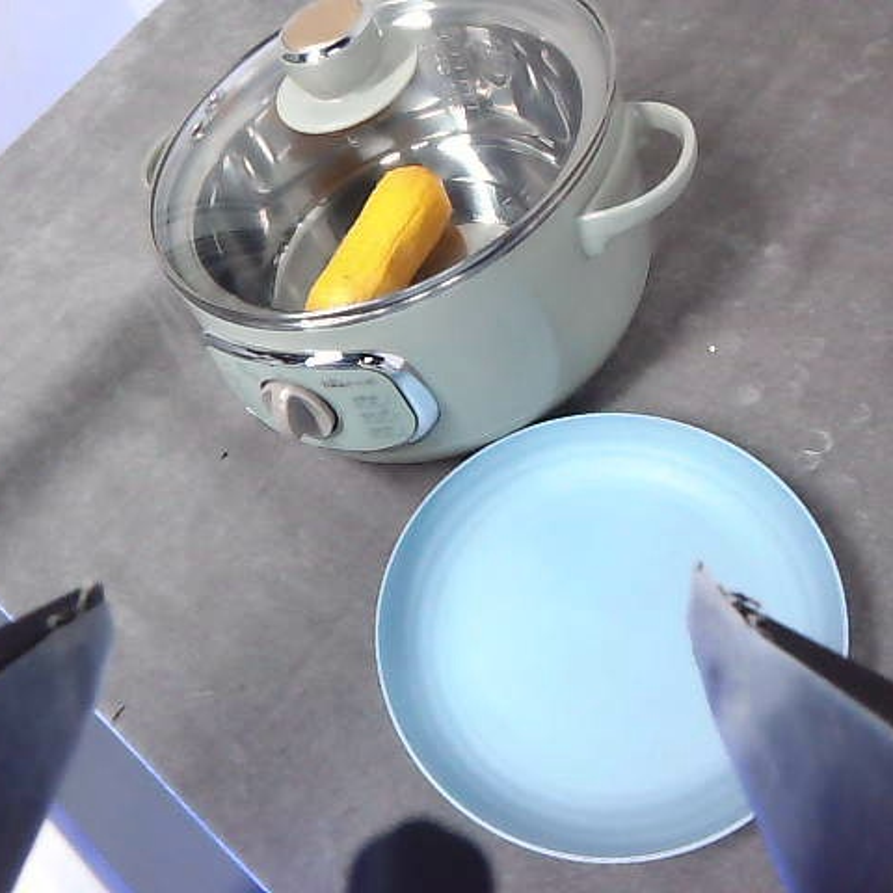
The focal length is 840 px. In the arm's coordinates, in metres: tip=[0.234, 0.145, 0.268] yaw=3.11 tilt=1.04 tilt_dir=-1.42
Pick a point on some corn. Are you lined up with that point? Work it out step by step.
Corn: at (382, 237)
Going straight down, the gripper lands at: (580, 872)
Offset right in the image ≈ -0.060 m
Offset up in the image ≈ 0.293 m
Image right, in the arm's axes = (cos(yaw), sin(yaw)) = (cos(3.11), sin(3.11)) = (-1.000, 0.032)
Image up, in the arm's axes = (-sin(yaw), cos(yaw)) = (-0.032, -1.000)
Move = offset right * image right + offset up * image up = -0.060 * (-1.000, 0.032) + 0.293 * (-0.032, -1.000) = (0.051, -0.295) m
Goal = tip + move = (0.234, 0.145) + (0.051, -0.295) = (0.285, -0.150) m
Length of the move = sqrt(0.051^2 + (-0.295)^2) = 0.299 m
Lined up (within 0.02 m)? 0.299 >= 0.02, so no
